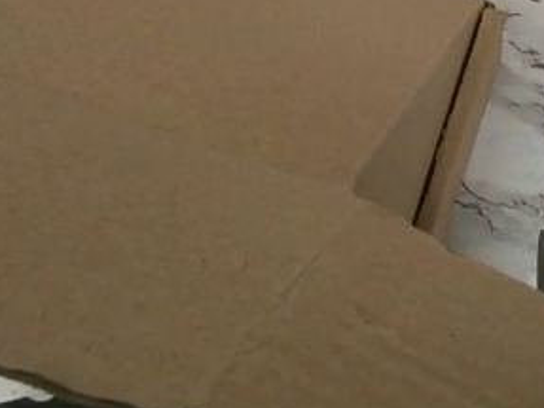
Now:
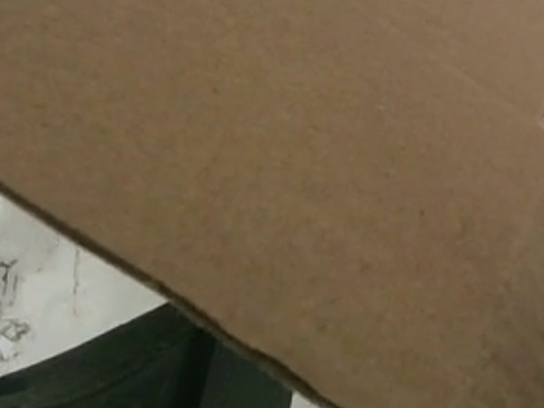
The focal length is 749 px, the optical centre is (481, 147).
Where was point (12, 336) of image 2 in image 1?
out of view
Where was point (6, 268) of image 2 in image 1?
out of view
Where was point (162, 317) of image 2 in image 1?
on the gripper
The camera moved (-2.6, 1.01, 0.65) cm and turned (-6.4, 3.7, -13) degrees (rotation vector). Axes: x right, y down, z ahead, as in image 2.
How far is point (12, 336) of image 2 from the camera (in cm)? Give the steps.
Same point in image 1: out of view, so can't triangulate
Estimated depth ≈ 21.5 cm
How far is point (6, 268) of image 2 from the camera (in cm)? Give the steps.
Same point in image 1: out of view, so can't triangulate
Estimated depth ≈ 21.4 cm
